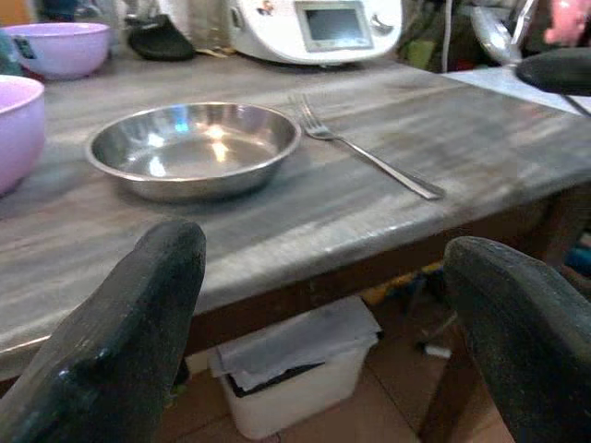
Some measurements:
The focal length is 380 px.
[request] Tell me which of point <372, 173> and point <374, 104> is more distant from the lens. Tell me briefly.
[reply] Point <374, 104> is further.
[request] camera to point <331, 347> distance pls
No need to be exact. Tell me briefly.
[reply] 28 inches from the camera.
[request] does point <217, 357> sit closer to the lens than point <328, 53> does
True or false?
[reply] False
